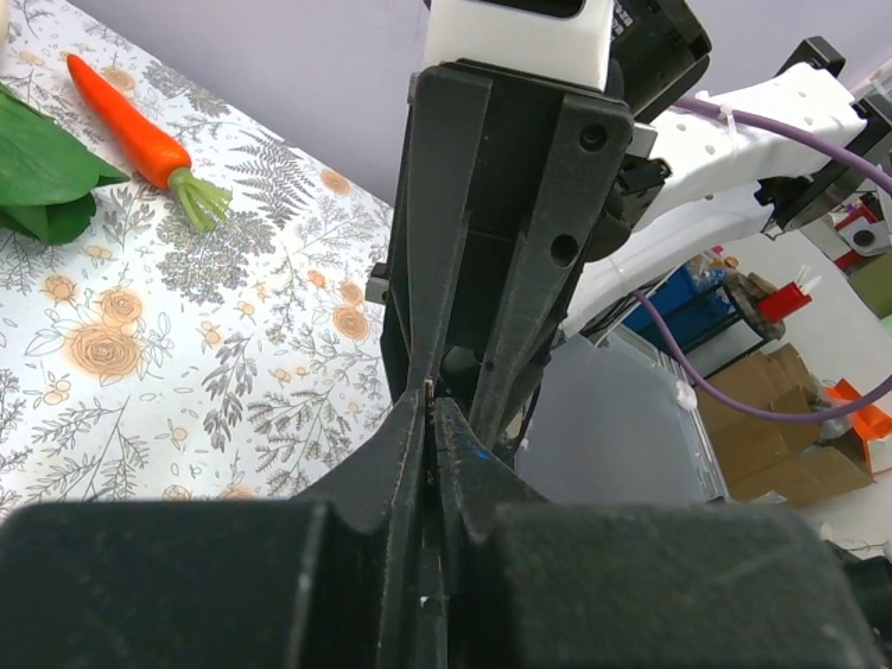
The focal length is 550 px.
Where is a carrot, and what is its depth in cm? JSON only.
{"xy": [154, 152], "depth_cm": 45.7}
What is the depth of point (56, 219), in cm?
38.2
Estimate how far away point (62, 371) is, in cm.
34.6
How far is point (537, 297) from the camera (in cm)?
15.8
